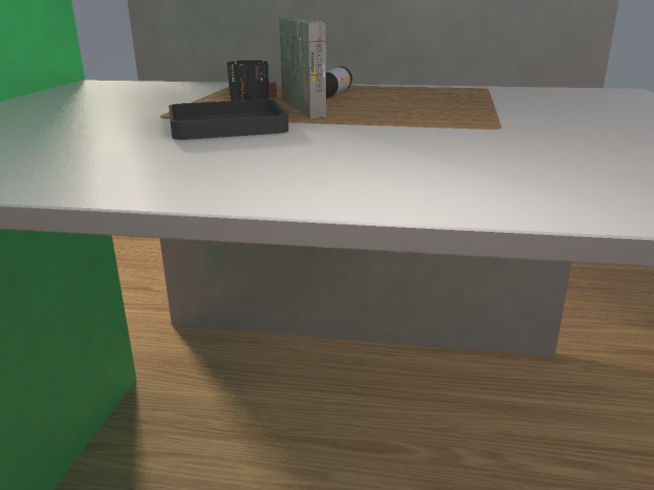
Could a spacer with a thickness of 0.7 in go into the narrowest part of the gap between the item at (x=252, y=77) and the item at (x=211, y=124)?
Yes
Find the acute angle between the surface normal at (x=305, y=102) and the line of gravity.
90°
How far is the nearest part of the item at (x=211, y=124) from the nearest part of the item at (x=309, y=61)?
1.9 in
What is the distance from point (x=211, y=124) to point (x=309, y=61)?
8.0 in
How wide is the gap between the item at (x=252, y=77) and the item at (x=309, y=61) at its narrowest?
1.3 in
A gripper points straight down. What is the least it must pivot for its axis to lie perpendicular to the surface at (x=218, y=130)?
90°
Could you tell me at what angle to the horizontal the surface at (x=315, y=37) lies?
90°
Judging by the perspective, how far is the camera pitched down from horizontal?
24°
